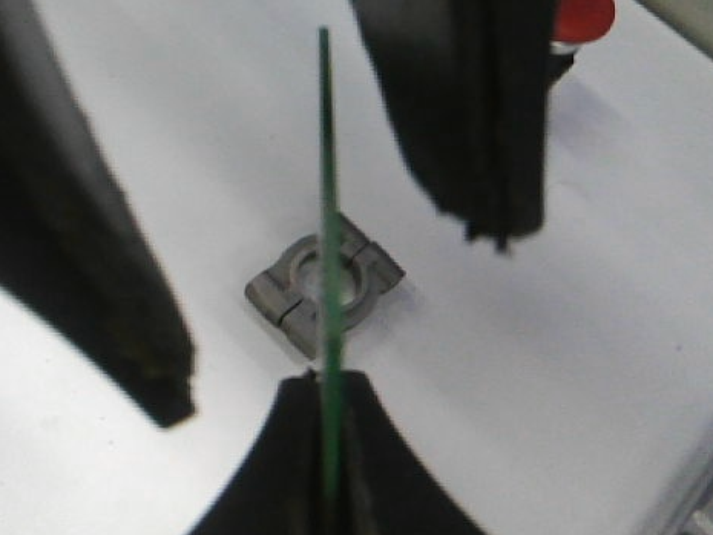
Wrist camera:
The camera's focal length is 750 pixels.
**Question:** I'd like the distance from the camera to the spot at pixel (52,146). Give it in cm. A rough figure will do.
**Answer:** 6 cm

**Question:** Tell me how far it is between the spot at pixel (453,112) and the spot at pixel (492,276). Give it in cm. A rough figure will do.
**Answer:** 24 cm

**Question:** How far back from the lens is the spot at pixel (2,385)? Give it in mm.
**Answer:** 261 mm

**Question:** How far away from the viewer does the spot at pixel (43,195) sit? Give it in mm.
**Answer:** 63 mm

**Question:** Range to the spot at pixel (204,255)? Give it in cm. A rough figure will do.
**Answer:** 30 cm

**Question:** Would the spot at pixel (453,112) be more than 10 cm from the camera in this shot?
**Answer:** no

